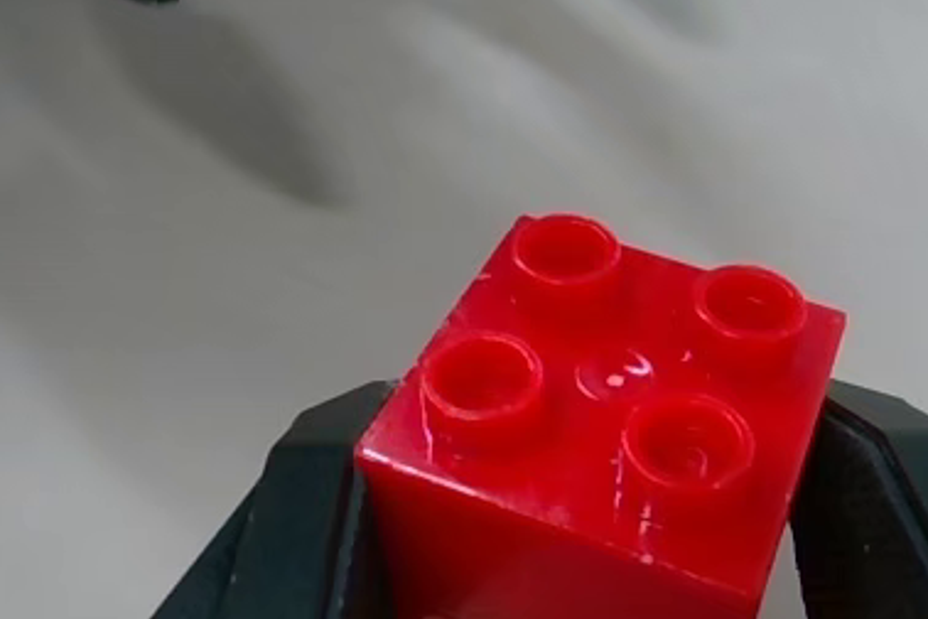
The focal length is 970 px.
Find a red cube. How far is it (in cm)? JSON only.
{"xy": [585, 458], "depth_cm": 7.5}
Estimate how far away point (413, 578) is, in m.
0.083
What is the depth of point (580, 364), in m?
0.082
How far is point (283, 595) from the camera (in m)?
0.064
